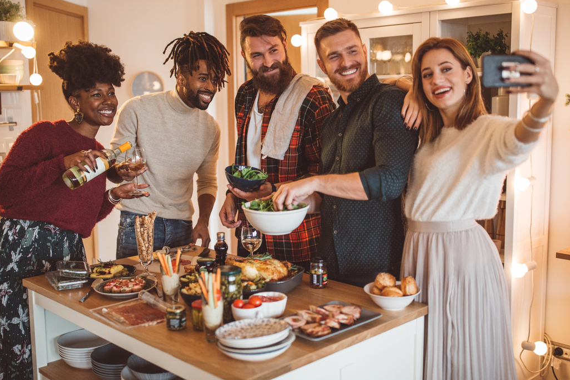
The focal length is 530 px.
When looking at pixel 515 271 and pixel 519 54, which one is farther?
pixel 515 271

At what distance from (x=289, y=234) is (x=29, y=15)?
2.74m

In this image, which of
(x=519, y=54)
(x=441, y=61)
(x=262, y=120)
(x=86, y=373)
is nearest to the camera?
(x=519, y=54)

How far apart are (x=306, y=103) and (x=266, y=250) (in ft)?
2.34

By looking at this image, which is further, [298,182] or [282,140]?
[282,140]

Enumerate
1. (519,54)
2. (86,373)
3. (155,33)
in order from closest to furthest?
(519,54)
(86,373)
(155,33)

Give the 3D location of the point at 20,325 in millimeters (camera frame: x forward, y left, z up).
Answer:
(2277, 1104, -565)

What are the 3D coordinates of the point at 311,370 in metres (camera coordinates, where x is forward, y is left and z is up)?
(1.38, -0.07, -0.46)

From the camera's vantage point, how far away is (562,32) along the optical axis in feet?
9.83

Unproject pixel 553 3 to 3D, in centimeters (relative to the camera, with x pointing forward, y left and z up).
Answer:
(296, -153, 106)

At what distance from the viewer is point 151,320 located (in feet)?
5.43

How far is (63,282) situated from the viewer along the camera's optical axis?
1.97m

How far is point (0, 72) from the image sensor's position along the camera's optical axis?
3435 mm

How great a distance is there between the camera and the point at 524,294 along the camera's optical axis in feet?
10.0

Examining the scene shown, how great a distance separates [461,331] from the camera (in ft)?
5.62

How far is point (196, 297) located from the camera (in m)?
1.68

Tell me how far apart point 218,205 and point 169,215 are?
226 centimetres

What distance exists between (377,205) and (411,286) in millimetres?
381

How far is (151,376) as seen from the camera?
182 centimetres

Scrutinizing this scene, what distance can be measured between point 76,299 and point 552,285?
2.69 m

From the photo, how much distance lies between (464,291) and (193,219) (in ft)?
12.4

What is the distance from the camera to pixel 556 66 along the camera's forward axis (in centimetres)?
304

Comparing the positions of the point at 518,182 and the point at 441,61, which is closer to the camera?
the point at 441,61
